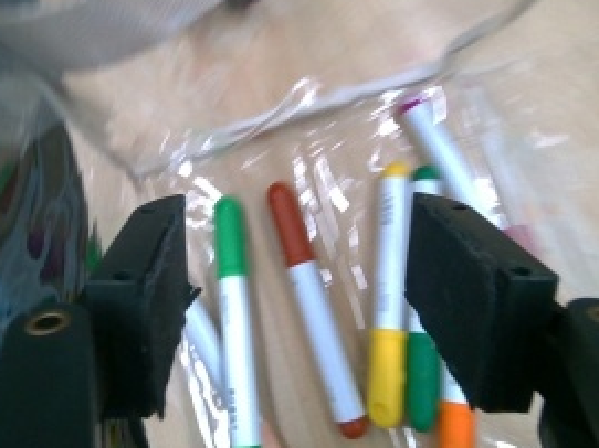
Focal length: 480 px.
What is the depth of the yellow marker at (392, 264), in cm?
24.5
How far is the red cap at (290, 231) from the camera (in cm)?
26.4
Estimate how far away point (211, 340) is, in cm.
24.8
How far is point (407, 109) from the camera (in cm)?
27.7
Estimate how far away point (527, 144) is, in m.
0.273
